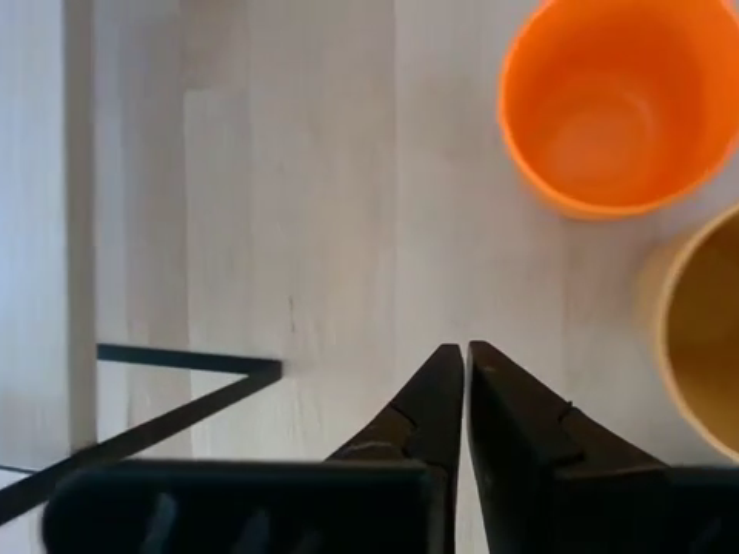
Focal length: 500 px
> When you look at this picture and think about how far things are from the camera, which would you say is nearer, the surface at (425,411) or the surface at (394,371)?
The surface at (425,411)
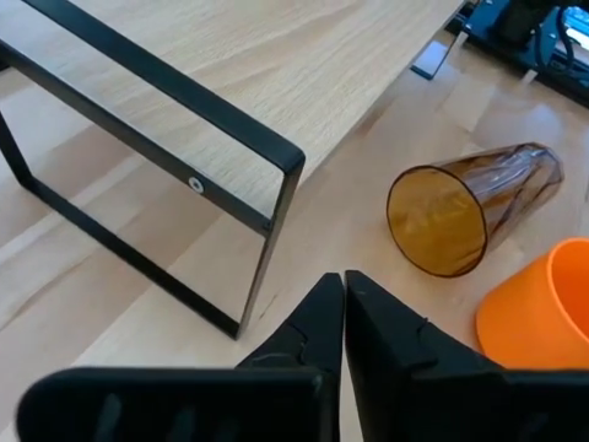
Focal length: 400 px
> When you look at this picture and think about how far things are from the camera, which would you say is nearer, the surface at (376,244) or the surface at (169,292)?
The surface at (169,292)
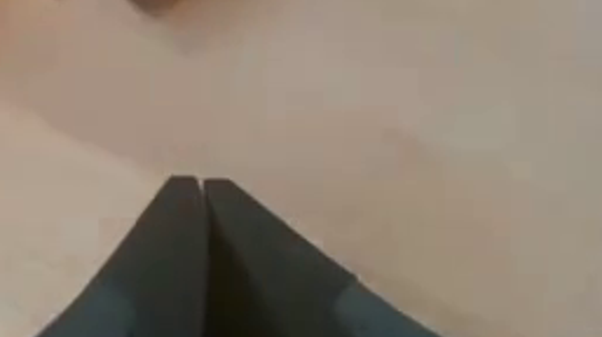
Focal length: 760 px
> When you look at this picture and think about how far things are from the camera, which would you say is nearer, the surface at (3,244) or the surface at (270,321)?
The surface at (270,321)
